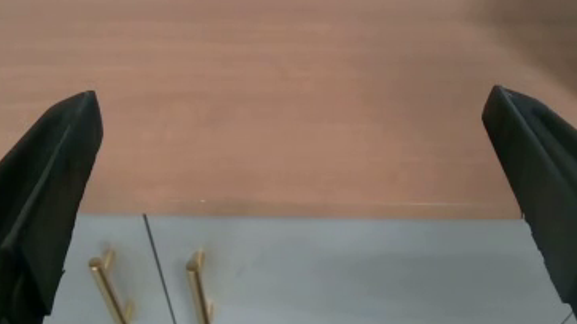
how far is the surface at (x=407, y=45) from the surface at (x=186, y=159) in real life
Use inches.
10.0 inches
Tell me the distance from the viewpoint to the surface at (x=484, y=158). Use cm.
It's 41.0 centimeters away.
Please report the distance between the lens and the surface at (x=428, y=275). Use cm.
Around 46.5 centimeters.
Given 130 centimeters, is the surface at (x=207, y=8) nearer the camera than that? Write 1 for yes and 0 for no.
1
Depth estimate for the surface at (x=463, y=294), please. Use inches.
The surface at (x=463, y=294) sits about 19.7 inches away.
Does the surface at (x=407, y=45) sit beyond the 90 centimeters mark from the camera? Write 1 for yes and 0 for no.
0
